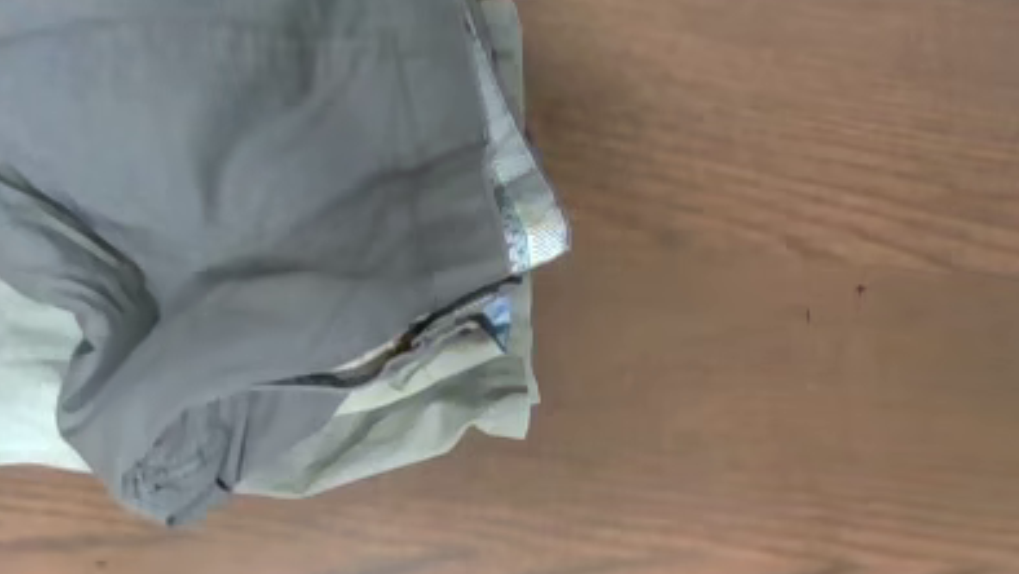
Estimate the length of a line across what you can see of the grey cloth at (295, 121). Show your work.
Real size ≈ 24.6 cm
Edges: (11, 284), (462, 26)
Size in the image = sqrt((462 - 11)^2 + (284 - 26)^2) = 520 px
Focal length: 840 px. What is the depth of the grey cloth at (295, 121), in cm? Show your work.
Distance from the camera = focal length * real size / size in the image = 840 * 24.6 / 520 = 39.7 cm
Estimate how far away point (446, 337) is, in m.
0.417
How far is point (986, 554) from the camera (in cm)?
48.9
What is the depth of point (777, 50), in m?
0.522
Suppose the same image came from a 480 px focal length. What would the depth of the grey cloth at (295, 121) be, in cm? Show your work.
Distance from the camera = focal length * real size / size in the image = 480 * 24.6 / 520 = 22.7 cm
